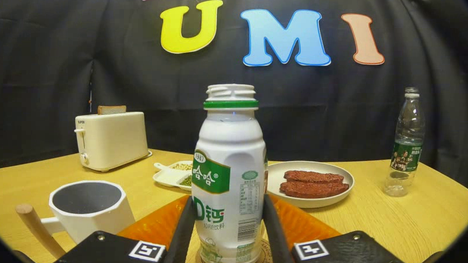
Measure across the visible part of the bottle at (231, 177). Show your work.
Real size ≈ 4.7 cm
Opposite edges: (191, 177), (264, 177)
Size in pixels = 264 - 191 = 73 px
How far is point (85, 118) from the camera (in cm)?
43.8
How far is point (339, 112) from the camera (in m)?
0.68
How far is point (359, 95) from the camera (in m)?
0.65
